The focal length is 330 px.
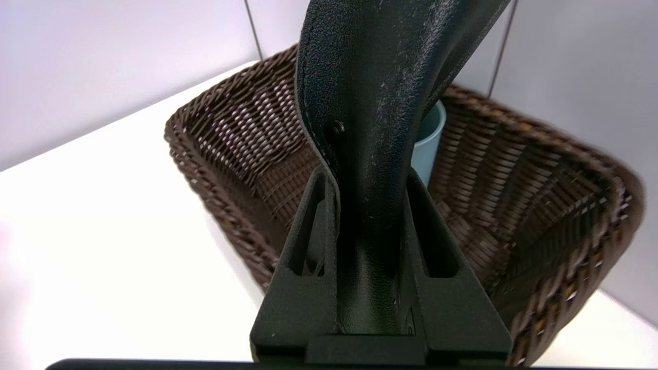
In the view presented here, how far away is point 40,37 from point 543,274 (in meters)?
0.533

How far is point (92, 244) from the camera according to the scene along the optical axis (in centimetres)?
32.6

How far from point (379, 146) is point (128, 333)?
28.0cm

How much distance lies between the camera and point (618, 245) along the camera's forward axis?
15.9cm

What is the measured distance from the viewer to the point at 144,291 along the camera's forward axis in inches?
11.31

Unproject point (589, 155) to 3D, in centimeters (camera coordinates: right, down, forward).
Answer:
(15.1, -1.8, 19.3)

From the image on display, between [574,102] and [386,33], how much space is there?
0.604ft

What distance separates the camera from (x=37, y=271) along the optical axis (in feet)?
1.018

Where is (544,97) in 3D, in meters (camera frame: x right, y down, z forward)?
(0.137, -0.057, 0.212)

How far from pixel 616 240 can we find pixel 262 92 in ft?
0.924

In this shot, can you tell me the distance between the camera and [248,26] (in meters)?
0.512

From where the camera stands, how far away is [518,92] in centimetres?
22.4

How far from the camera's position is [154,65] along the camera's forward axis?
18.37 inches

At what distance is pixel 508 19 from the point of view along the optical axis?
207 millimetres

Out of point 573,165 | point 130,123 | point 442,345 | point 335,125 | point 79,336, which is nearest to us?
point 442,345

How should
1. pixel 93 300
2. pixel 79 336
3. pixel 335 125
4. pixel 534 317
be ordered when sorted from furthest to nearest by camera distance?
pixel 93 300, pixel 79 336, pixel 534 317, pixel 335 125

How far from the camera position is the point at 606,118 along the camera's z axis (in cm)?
19.0

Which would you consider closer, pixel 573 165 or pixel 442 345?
pixel 442 345

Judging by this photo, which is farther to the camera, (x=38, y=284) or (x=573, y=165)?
(x=38, y=284)

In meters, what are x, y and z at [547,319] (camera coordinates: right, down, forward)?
(0.093, 0.057, 0.142)

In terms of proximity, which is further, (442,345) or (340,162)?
(340,162)

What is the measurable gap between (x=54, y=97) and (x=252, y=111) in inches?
11.57

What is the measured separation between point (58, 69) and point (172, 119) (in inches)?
10.05
